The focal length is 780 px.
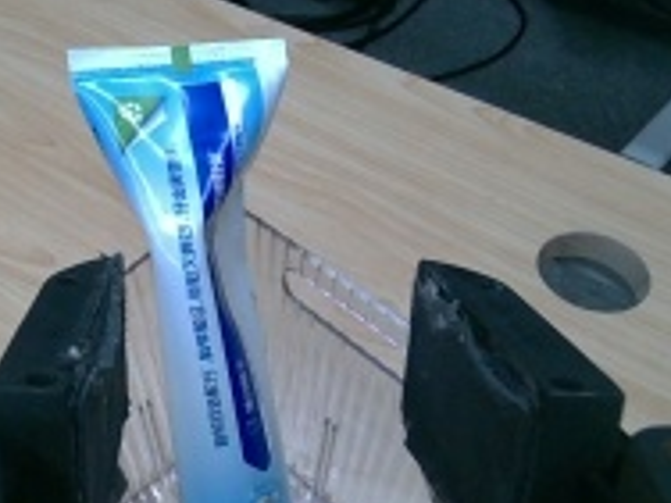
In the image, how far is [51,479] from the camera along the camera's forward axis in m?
0.07

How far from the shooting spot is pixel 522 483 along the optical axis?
0.08m

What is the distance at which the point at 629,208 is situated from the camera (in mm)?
412

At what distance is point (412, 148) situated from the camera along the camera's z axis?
43.6 centimetres

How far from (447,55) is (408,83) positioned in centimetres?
118.6

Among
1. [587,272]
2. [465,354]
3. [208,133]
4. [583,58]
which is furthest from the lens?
[583,58]

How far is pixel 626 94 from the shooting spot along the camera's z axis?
1.55 metres

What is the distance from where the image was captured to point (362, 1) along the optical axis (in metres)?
1.72

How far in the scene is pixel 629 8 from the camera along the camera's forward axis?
1.75 m

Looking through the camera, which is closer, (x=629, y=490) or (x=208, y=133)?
(x=629, y=490)

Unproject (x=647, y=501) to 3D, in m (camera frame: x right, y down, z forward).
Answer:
(0.026, 0.021, 0.070)

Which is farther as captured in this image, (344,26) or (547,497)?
(344,26)

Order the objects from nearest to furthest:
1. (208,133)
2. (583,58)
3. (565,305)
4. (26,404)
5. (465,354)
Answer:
(26,404) < (465,354) < (208,133) < (565,305) < (583,58)

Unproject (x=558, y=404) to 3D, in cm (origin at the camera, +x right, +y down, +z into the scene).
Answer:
(2.0, 1.4, 7.6)

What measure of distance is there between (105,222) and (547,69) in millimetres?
1356

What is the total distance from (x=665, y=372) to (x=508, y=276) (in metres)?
0.08

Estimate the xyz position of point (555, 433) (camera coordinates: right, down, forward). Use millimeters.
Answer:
(20, 17, 76)

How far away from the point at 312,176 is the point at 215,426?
23.8cm

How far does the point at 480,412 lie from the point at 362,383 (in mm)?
150

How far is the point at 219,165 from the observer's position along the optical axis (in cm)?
19.4

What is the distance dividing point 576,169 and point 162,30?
267 millimetres

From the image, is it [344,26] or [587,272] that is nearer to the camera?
[587,272]

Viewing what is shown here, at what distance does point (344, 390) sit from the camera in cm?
24.2
